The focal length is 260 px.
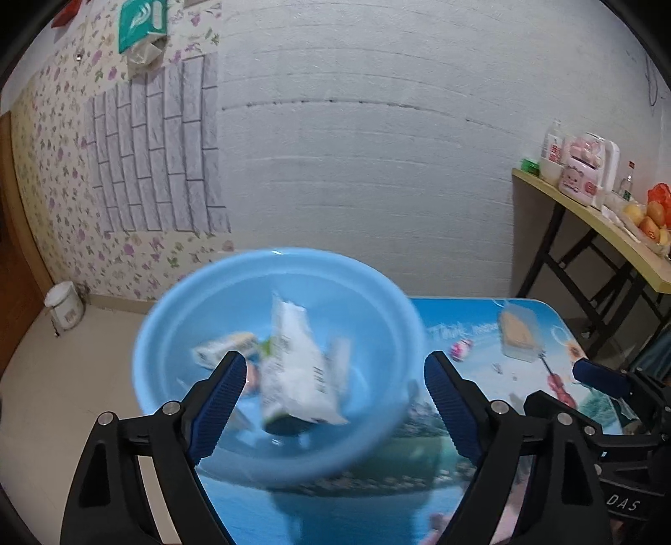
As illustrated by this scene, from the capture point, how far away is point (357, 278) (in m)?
0.282

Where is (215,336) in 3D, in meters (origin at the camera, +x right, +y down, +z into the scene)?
(-0.140, 0.062, 0.276)

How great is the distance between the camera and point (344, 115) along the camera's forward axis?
1.878ft

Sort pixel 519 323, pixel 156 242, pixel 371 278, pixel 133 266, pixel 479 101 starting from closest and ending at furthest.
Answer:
pixel 371 278 → pixel 519 323 → pixel 479 101 → pixel 156 242 → pixel 133 266

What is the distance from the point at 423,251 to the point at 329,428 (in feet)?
2.353

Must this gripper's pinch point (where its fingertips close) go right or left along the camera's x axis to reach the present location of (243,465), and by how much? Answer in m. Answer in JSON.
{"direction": "left", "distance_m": 0.054}

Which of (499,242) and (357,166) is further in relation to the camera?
(499,242)

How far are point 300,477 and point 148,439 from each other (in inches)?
3.76

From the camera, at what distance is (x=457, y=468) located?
0.181 metres

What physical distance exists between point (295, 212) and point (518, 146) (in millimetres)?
745

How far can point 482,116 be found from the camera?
20.90 inches

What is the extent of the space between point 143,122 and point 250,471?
0.949 metres

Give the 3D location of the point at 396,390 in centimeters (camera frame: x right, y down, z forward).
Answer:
(4.4, 7.6, 16.8)

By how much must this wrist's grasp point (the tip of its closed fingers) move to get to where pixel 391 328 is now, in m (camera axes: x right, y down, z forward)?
(0.054, 0.008, 0.106)

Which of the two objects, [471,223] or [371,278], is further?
[471,223]

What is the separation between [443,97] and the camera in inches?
20.31

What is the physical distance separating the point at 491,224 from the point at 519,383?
653mm

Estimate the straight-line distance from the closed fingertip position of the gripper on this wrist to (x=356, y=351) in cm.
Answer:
16.5

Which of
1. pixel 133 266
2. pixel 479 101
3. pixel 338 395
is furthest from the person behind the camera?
pixel 133 266

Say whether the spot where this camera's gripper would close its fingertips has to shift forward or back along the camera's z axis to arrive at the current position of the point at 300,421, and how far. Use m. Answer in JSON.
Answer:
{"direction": "forward", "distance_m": 0.068}

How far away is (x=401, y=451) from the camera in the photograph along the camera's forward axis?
203 millimetres

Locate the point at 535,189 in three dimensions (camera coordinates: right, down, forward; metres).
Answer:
(0.685, -0.322, 0.639)

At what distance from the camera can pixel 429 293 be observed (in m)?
0.926

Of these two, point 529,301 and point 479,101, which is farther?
point 479,101

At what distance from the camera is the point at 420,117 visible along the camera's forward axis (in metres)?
0.561

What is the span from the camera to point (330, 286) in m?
0.302

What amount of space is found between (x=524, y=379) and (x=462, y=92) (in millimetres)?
701
